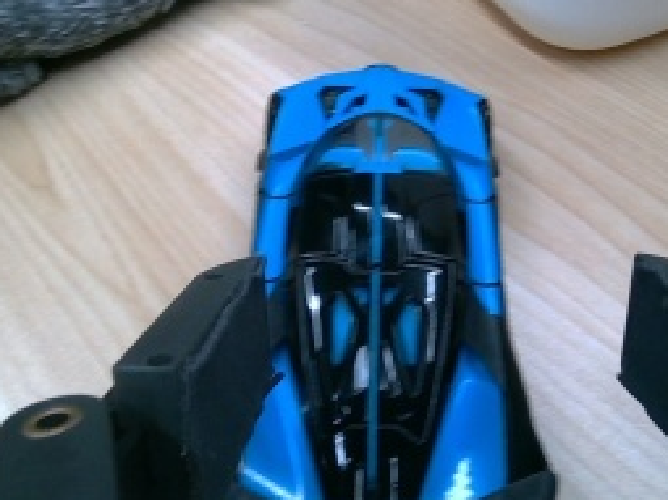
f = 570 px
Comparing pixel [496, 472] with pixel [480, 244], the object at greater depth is pixel [480, 244].
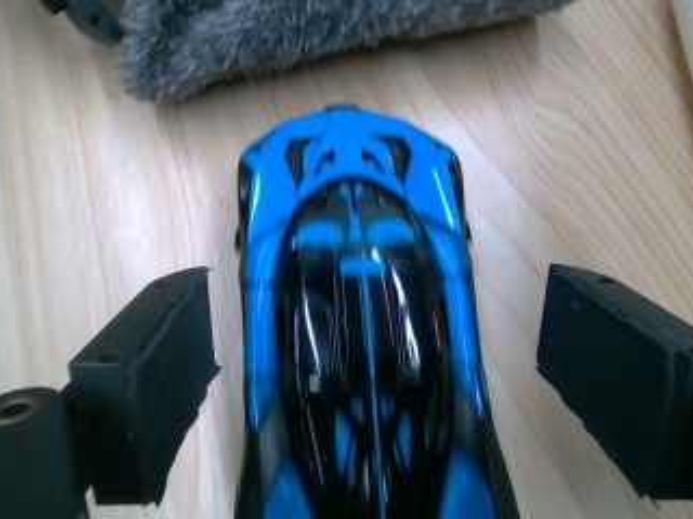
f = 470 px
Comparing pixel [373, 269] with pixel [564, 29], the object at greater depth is pixel [564, 29].
